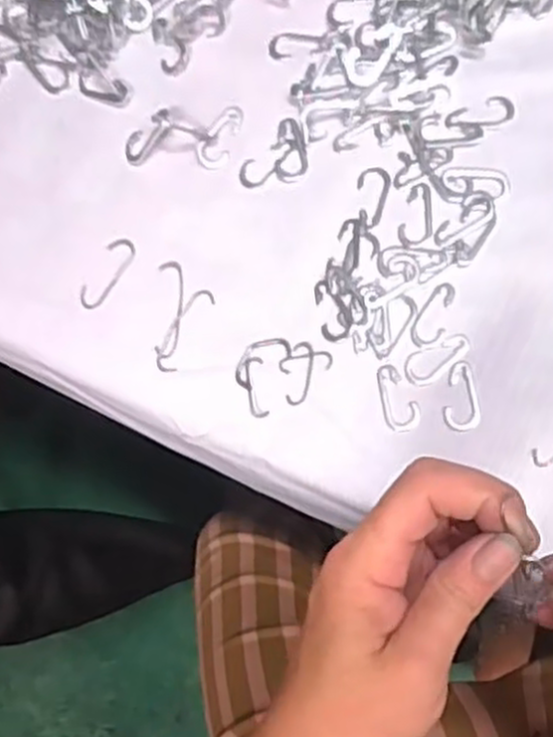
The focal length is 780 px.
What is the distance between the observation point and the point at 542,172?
43.0 cm

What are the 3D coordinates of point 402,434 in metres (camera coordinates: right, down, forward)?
(0.067, 0.035, 0.406)

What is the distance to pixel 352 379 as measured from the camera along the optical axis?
420 mm

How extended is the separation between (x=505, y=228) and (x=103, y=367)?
232 mm

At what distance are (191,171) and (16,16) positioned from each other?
150mm

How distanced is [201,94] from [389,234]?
13.9 centimetres

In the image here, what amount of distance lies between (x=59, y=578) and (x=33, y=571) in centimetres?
3.5

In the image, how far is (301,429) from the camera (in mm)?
417

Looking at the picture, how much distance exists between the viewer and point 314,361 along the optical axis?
42.7cm

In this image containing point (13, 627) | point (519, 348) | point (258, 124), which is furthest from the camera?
point (13, 627)

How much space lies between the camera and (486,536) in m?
0.247

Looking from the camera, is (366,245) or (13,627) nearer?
(366,245)

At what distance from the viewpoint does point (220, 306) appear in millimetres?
447

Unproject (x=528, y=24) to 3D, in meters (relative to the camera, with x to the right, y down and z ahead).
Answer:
(0.140, -0.185, 0.457)

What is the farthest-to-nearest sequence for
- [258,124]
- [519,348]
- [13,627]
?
1. [13,627]
2. [258,124]
3. [519,348]

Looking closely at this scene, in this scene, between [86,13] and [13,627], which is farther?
[13,627]

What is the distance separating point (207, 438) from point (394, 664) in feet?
0.710

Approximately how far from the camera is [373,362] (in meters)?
0.420

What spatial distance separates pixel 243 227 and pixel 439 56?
14.3cm

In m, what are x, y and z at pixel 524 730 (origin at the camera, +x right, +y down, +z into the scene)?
(0.148, 0.215, 0.424)

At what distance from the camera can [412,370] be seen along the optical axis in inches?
16.30

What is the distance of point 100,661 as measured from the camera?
1.181 meters
